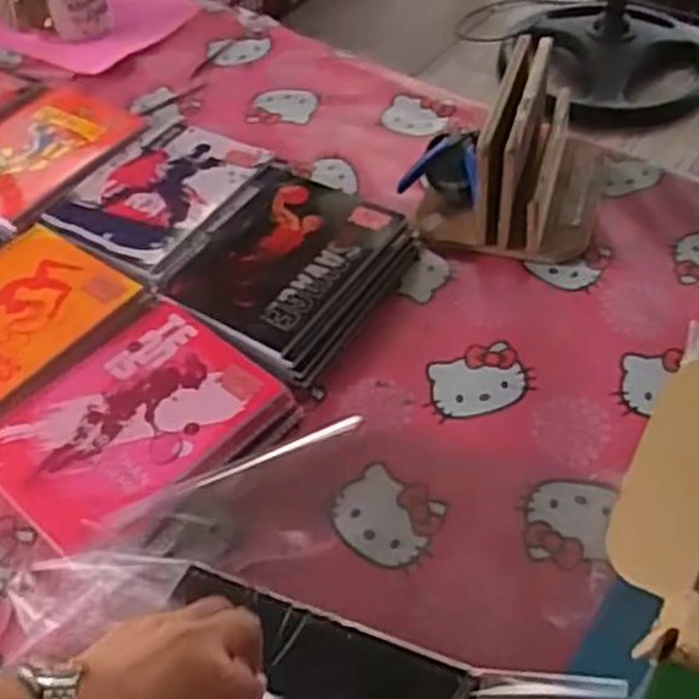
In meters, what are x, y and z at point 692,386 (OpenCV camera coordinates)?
(0.242, 0.026, 0.588)

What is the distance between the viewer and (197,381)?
67.7 cm

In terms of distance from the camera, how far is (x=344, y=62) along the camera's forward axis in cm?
101.0

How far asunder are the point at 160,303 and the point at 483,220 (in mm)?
297

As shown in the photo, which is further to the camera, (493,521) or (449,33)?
(449,33)

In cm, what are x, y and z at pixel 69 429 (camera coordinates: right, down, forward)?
(-21.3, 6.1, 65.5)

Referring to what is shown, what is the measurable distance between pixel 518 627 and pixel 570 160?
19.08 inches

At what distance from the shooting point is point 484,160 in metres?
0.721

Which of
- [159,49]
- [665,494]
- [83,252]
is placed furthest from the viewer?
[159,49]

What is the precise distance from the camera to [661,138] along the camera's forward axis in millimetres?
1424

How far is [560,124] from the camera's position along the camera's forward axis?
813mm

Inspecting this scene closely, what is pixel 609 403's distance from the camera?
674mm

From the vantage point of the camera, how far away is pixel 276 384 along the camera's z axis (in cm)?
67.2

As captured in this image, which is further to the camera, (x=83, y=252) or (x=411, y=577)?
(x=83, y=252)

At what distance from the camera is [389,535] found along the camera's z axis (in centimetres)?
61.6

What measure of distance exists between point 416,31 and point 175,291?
43.63 inches

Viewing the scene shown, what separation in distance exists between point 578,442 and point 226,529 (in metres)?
0.275

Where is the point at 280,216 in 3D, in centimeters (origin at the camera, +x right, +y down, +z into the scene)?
(-6.5, -12.6, 80.1)

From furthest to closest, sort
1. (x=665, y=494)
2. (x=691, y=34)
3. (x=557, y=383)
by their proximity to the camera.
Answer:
1. (x=691, y=34)
2. (x=557, y=383)
3. (x=665, y=494)

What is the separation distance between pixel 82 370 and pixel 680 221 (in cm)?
56.5

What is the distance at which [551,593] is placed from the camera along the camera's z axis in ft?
1.887

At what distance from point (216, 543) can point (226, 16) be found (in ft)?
2.382

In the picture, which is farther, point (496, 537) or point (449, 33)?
point (449, 33)
